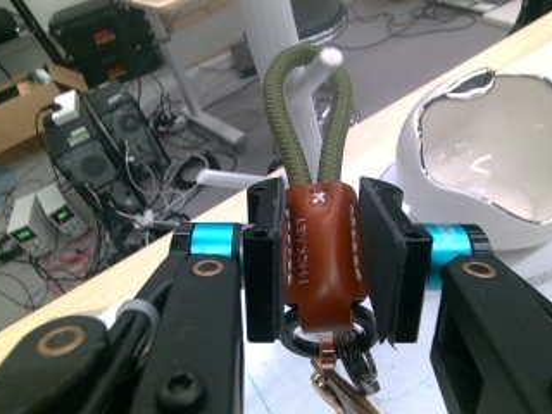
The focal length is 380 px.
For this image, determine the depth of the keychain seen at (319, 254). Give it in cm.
Approximately 10.0 cm.
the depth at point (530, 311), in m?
Looks like 0.059 m.
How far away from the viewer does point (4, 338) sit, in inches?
14.1 in from the camera.
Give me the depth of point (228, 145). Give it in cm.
Roughly 166.1 cm.
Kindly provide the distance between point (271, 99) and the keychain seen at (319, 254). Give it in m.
That's roughly 0.061 m.
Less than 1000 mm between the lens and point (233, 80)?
no
